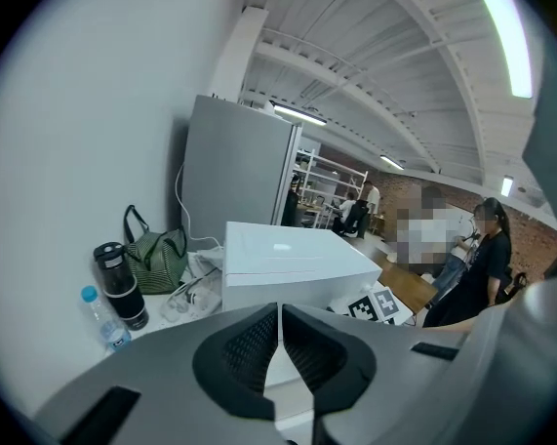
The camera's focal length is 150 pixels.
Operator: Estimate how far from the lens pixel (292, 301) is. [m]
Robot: Depth: 0.285 metres.
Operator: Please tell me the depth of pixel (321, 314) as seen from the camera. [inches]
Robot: The camera is 3.1 inches from pixel (321, 314).
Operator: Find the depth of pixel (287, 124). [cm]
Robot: It's 72.1 centimetres away.
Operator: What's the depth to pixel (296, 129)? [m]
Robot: Roughly 0.740 metres from the viewpoint.
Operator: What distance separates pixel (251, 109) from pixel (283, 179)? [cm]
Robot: Roughly 39.9 centimetres.
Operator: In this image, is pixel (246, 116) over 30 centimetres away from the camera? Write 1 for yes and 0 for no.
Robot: 1
